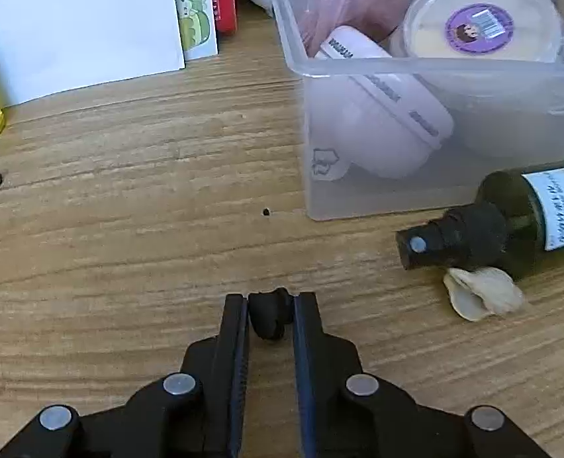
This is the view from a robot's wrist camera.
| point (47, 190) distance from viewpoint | 173 mm. |
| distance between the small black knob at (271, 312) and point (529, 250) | 87 mm. |
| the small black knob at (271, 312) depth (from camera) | 122 mm. |
